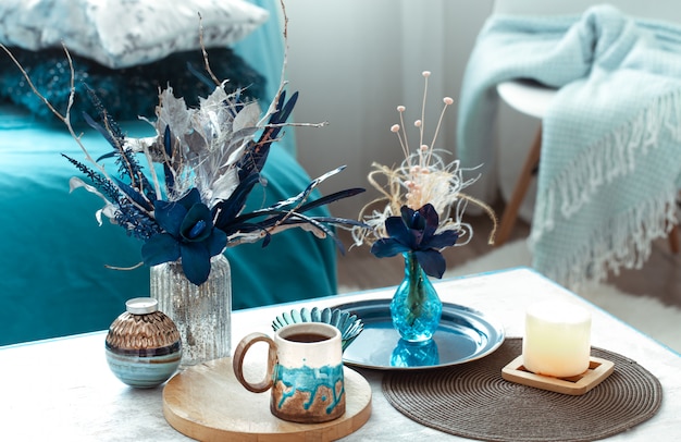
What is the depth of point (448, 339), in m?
2.050
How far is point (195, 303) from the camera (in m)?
1.931
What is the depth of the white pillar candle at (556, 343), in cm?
190.9
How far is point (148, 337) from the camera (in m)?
1.870
